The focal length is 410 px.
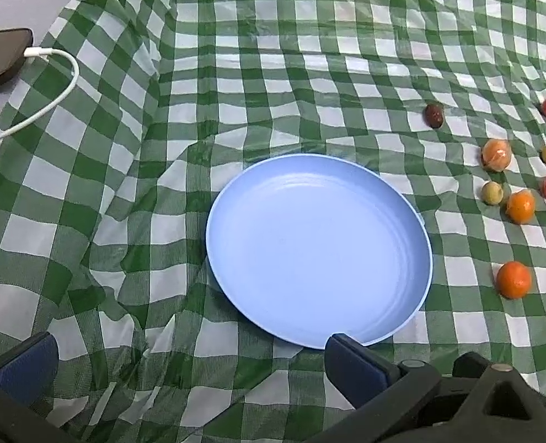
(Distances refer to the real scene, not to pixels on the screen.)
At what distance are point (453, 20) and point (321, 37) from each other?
0.774 feet

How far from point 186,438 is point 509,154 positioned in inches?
18.49

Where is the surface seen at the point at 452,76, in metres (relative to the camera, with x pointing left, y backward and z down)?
(-0.289, -0.573, -0.224)

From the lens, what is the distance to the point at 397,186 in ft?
1.408

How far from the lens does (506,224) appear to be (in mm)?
415

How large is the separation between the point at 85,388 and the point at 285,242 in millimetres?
208

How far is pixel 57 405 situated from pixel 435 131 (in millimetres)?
501

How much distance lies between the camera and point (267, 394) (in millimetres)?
279

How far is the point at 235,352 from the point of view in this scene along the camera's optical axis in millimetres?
294

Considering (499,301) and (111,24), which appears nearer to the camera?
(499,301)

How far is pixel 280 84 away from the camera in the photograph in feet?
1.701

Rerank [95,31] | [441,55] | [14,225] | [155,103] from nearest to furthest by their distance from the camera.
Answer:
[14,225] → [95,31] → [155,103] → [441,55]

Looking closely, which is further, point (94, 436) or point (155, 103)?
point (155, 103)

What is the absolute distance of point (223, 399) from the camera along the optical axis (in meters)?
0.269

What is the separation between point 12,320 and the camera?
7.18 inches

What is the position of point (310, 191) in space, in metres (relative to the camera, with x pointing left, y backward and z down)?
(-0.037, -0.398, -0.029)

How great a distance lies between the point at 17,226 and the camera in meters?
0.227

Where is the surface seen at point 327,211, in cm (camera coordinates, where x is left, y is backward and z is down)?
(-5.2, -38.8, -0.9)

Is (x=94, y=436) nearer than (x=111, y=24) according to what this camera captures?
Yes

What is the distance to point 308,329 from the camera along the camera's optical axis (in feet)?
1.040

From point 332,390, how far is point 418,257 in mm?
143

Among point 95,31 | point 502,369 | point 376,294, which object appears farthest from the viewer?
point 95,31

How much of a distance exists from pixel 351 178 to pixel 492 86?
1.224 ft
